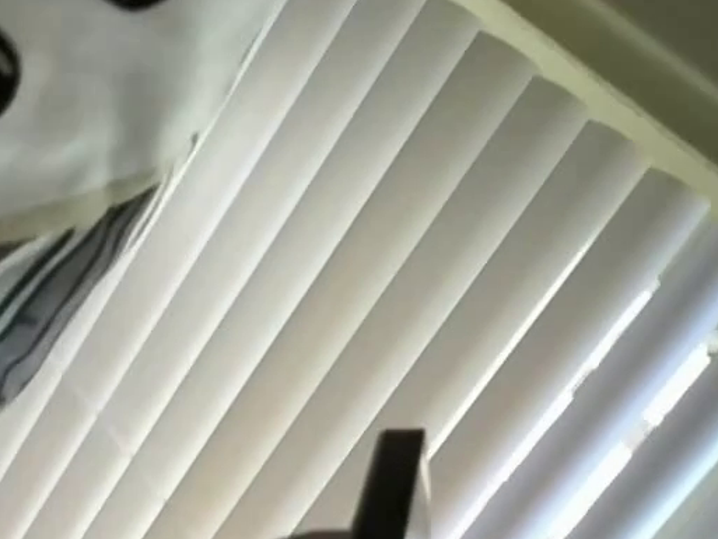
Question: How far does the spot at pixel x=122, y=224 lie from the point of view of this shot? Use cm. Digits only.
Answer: 27.2

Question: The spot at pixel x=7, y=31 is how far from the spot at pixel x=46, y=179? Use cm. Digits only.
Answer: 3.4

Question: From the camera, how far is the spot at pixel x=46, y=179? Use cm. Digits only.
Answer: 24.9

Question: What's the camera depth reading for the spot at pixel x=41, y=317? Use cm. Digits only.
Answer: 26.8

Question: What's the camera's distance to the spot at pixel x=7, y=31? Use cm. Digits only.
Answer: 23.4

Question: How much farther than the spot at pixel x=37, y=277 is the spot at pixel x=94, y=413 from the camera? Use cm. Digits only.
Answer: 17.6

